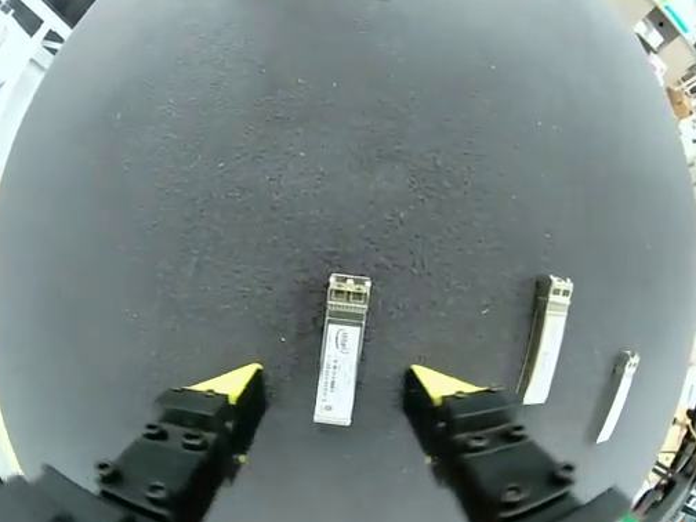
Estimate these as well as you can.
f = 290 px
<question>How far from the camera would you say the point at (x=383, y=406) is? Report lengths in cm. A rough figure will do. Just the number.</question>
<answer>11</answer>
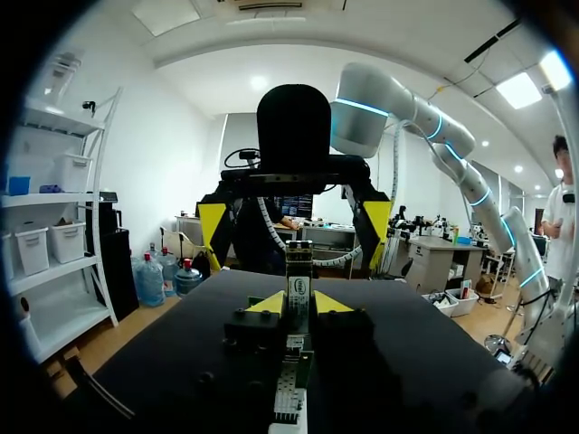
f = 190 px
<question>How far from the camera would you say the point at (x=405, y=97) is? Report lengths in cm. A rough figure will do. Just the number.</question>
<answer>24</answer>
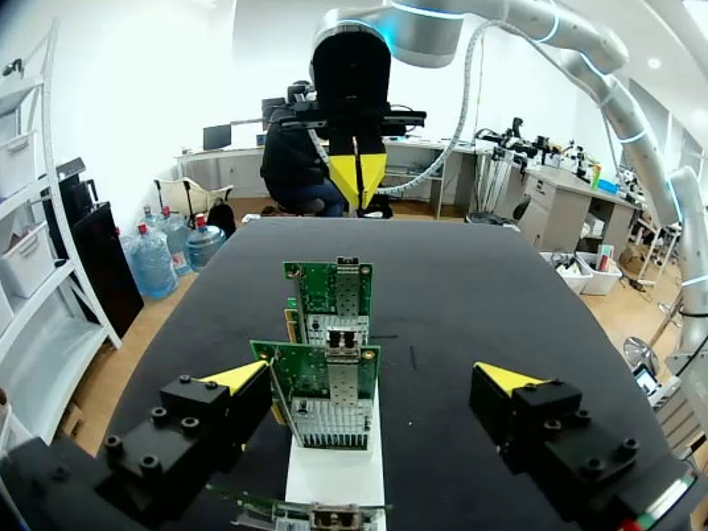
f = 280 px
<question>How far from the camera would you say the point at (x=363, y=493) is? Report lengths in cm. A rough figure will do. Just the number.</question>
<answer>17</answer>
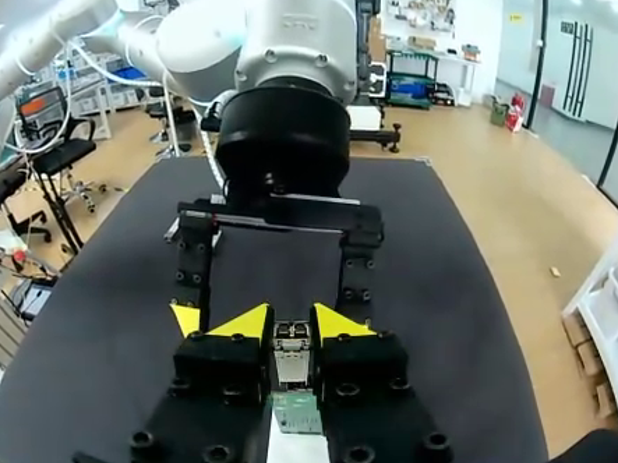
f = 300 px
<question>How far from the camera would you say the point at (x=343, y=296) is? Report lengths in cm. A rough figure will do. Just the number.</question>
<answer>18</answer>
